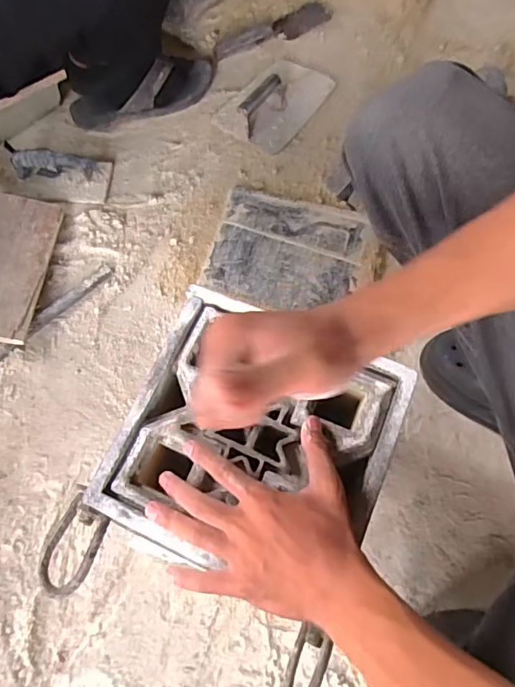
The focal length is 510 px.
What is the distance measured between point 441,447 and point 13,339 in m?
0.597

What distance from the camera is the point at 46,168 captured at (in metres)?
0.835

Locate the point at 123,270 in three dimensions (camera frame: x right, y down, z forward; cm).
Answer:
(-21.0, -11.5, 78.2)

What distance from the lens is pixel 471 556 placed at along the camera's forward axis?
2.105 ft

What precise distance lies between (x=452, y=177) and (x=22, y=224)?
642mm

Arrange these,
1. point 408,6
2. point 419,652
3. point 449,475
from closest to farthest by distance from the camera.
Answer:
point 419,652 < point 449,475 < point 408,6

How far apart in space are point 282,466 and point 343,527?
7.6 cm

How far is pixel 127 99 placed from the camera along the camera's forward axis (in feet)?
2.915

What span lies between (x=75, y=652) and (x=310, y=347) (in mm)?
552

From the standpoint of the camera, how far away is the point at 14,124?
2.824ft

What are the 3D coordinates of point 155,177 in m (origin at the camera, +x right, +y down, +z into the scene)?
(-0.179, -0.290, 0.867)

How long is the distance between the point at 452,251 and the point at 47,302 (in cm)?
62.3

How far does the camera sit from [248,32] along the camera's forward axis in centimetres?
97.1

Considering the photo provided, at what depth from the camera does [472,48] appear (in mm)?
1071

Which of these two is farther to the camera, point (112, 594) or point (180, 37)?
point (180, 37)

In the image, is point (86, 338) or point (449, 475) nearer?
point (449, 475)

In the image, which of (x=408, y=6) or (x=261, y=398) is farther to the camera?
(x=408, y=6)

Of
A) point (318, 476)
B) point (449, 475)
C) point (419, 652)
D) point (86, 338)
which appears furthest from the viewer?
point (86, 338)

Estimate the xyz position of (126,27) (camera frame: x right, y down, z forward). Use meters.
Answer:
(-0.181, -0.435, 0.676)

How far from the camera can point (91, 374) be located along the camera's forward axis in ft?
2.352

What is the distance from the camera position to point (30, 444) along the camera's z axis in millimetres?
677

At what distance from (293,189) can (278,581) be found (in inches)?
25.42

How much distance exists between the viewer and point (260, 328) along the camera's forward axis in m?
0.269
